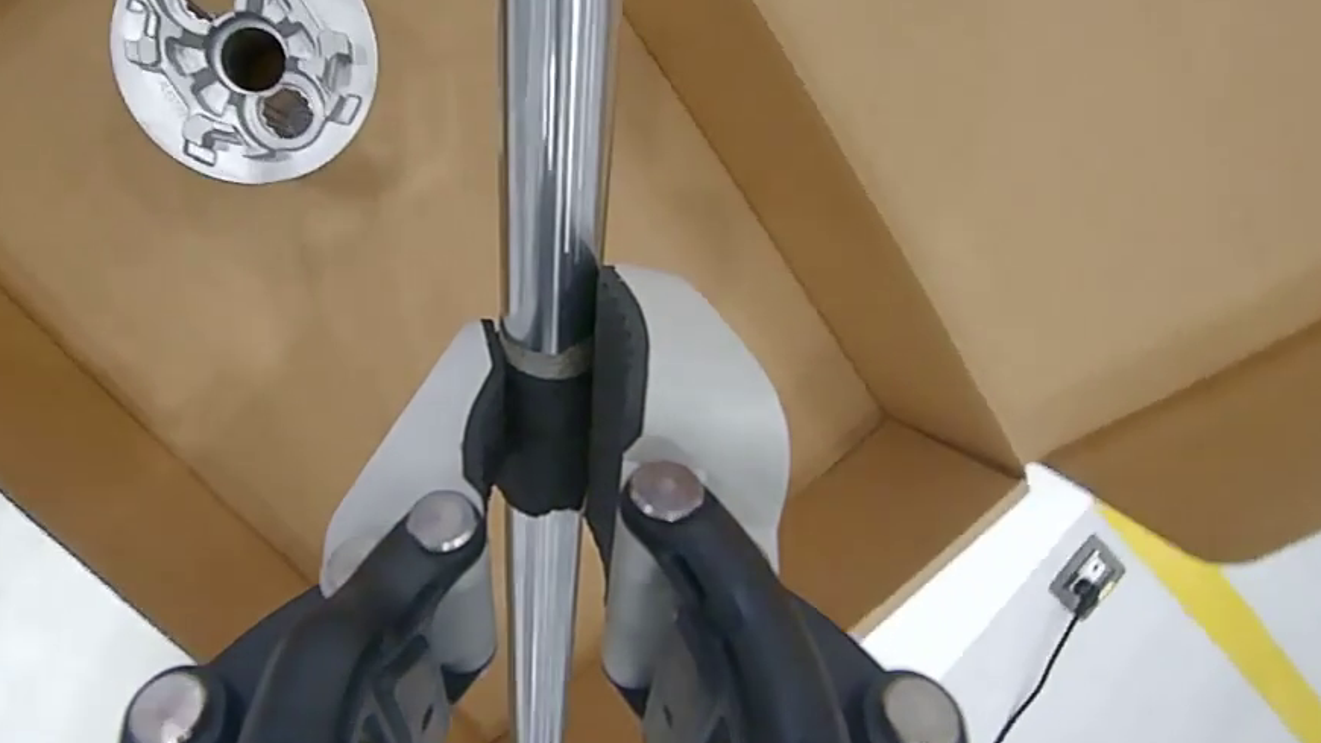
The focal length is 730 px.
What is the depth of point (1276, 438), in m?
0.18
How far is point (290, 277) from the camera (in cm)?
22.5
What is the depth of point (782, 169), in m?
0.21
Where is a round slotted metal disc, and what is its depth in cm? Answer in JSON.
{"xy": [243, 38], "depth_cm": 15.8}
